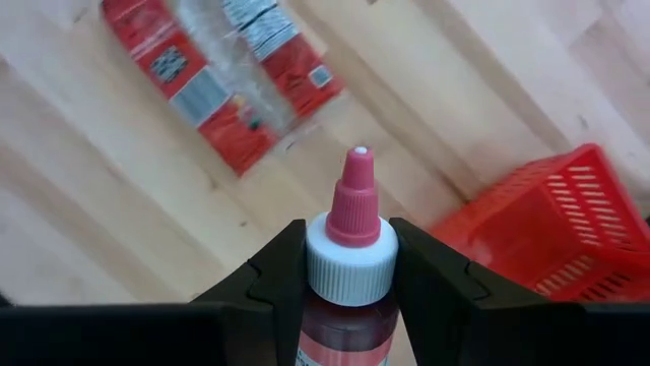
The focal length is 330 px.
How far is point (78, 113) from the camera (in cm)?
24.7
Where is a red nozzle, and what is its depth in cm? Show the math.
Location: (352, 227)
Edges: (353, 148), (353, 246)
Apparent span = 246 - 148 = 98 px
True span ~ 2.6 cm
Distance from the camera = focal length * true span / apparent span = 330 * 2.6 / 98 = 8.8 cm
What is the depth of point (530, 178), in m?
0.220
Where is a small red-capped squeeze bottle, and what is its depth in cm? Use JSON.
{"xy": [350, 304], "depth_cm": 9.0}
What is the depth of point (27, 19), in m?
0.238
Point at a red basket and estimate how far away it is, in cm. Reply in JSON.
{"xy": [551, 228], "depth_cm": 26.8}
